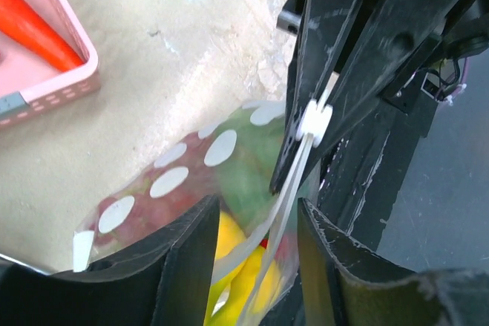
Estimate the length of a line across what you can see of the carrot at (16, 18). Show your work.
Real span ≈ 3.4 cm
Edges: (5, 34), (27, 5)
Apparent span = √((27 − 5)² + (34 − 5)²) = 36 px
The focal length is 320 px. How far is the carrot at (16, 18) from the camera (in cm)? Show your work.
Distance = focal length × real span / apparent span = 320 × 3.4 / 36 = 30.2 cm
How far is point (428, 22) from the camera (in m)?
0.108
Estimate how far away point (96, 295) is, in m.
0.045
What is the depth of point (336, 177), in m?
0.425
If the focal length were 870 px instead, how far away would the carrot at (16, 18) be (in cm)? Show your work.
Distance = focal length × real span / apparent span = 870 × 3.4 / 36 = 82.2 cm
